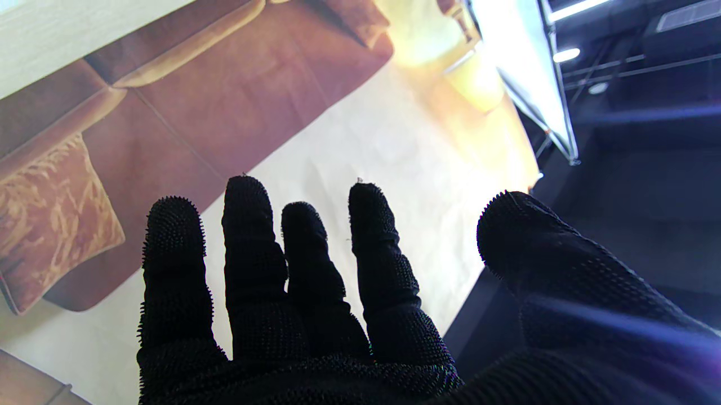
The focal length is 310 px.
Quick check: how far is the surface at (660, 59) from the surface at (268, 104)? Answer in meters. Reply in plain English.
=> Best guess: 4.2 m.
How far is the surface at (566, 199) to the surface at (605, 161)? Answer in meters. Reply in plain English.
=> Approximately 0.6 m.
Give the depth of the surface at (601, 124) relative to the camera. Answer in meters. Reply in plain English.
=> Estimated at 3.0 m.
